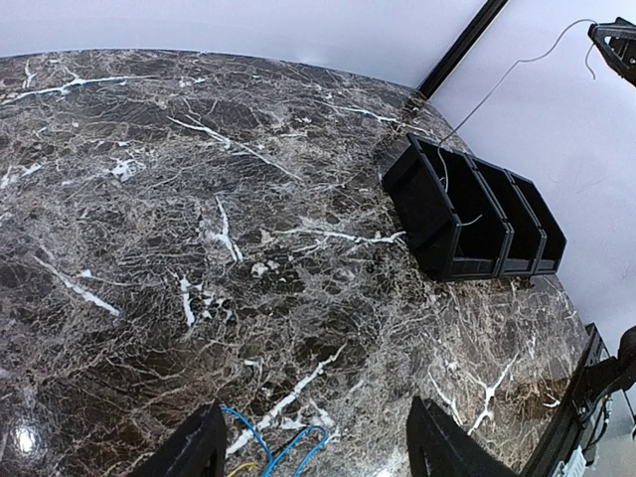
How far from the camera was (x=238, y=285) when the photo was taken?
272 mm

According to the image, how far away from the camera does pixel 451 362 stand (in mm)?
326

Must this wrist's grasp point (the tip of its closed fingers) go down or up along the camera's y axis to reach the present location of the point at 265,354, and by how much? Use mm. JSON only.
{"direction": "down", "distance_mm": 33}

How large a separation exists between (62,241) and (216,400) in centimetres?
17.0

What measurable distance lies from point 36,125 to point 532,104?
89.3 centimetres

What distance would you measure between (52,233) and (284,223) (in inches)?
8.43

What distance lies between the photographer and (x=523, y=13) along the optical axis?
574mm

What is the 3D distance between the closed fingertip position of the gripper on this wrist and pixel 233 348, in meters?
0.163

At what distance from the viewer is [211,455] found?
2.69 inches

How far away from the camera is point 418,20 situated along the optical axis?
613 millimetres

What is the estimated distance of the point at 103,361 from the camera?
0.192m

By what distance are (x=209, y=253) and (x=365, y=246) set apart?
0.552ft

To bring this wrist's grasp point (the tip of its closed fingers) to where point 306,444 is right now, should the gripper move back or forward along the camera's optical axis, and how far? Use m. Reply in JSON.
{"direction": "forward", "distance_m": 0.129}

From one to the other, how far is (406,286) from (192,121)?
0.991 ft

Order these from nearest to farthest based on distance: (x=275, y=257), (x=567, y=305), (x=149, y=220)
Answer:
(x=149, y=220), (x=275, y=257), (x=567, y=305)

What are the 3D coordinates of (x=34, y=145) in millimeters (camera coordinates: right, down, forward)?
(-267, -91, 246)

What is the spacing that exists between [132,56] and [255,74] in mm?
188

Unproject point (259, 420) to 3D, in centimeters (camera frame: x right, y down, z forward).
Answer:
(-3.6, 12.9, 21.8)

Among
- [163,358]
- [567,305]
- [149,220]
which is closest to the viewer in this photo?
[163,358]

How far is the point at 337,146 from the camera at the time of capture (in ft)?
1.481

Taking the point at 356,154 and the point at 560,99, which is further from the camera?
the point at 560,99

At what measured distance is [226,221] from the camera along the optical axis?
0.303 metres

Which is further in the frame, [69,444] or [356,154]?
[356,154]

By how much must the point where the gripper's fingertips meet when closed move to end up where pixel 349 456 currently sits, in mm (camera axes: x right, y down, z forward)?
(28, 114, 135)

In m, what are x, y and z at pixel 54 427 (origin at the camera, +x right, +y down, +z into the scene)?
(-0.163, 0.119, 0.151)

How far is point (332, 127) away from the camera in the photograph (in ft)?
1.558

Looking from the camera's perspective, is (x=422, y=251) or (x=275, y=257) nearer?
(x=275, y=257)
